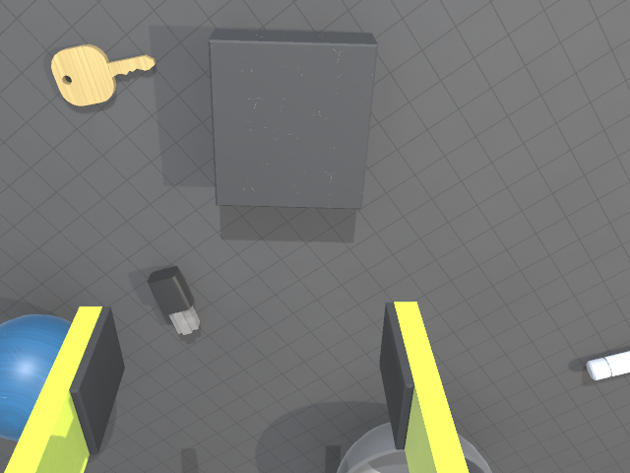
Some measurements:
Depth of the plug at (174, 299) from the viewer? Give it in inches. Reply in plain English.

The range from the camera to the plug at (174, 299) is 11.6 inches.

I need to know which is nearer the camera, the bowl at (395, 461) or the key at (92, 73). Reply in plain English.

From the camera's viewpoint, the closer of the bowl at (395, 461) and the key at (92, 73) is the key.

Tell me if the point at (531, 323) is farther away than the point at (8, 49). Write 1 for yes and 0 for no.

1

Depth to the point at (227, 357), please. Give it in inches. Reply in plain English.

The camera sees the point at (227, 357) at a depth of 13.0 inches.

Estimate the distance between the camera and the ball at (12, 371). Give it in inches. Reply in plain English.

The distance from the camera to the ball at (12, 371) is 10.3 inches.

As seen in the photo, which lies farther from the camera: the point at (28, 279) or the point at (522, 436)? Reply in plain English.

When the point at (28, 279) and the point at (522, 436) are compared by camera distance, the farther is the point at (522, 436).

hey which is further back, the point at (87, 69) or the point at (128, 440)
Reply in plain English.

Of the point at (87, 69) and the point at (128, 440), the more remote from the camera is the point at (128, 440).

